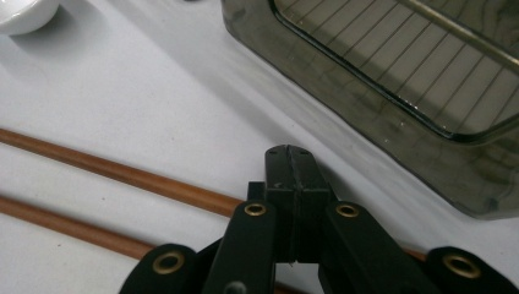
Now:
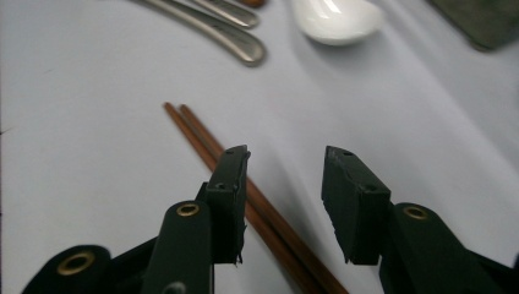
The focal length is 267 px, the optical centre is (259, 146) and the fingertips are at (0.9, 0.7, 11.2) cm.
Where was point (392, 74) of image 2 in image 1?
[103, 43]
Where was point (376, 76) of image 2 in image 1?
[87, 51]
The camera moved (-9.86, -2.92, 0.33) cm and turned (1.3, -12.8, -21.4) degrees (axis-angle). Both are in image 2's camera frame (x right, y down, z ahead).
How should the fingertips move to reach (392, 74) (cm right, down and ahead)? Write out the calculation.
Match in image 1: (103, 43)
Lens distortion: small
Corrected for the turn = (103, 43) rotated by (-1.3, 12.8, 21.4) degrees = (216, 23)
Disparity in x = 216 - 392 = -176 px
Pixels from centre = 216 - 259 = -43 px
Depth = (focal length * move right - pixels from centre * move ahead) / disparity = (267 * (-9.86) - (-43) * 0.33) / (-176) = (-2632.62 - (-14.19)) / (-176) = -2618.43 / (-176) = 14.9 cm
Right of the camera = (x - centre x) * depth / focal length = (392 - 259) * 14.9 / 267 = 7.4 cm
Down from the camera = (y - centre y) * depth / focal length = (74 - 146) * 14.9 / 267 = -4.0 cm
Offset = (right, down, depth) - fingertips = (7.4, -4.0, 14.9) - (0.9, 0.7, 11.2) = (6.5, -4.7, 3.7) cm
Would the fingertips close on that exact spot? no
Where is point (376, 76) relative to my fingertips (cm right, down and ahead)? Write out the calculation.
Match in image 1: (87, 51)
Lens distortion: small
Corrected for the turn = (87, 51) rotated by (-1.3, 12.8, 21.4) degrees = (201, 26)
Disparity in x = 201 - 376 = -175 px
Pixels from centre = 201 - 259 = -58 px
Depth = (focal length * move right - pixels from centre * move ahead) / disparity = (267 * (-9.86) - (-58) * 0.33) / (-175) = (-2632.62 - (-19.14)) / (-175) = -2613.48 / (-175) = 14.9 cm
Right of the camera = (x - centre x) * depth / focal length = (376 - 259) * 14.9 / 267 = 6.5 cm
Down from the camera = (y - centre y) * depth / focal length = (76 - 146) * 14.9 / 267 = -3.9 cm
Offset = (right, down, depth) - fingertips = (6.5, -3.9, 14.9) - (0.9, 0.7, 11.2) = (5.6, -4.6, 3.7) cm
Would the fingertips close on that exact spot? no
